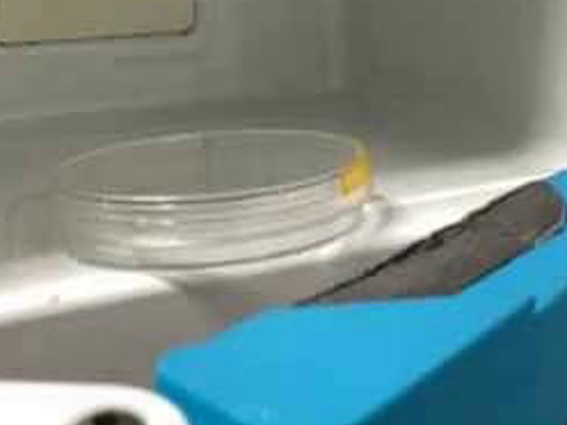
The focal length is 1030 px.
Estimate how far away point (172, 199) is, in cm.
26.6
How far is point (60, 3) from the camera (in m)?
0.50
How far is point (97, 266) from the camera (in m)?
0.27
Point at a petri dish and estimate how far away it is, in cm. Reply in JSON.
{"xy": [209, 211], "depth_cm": 26.8}
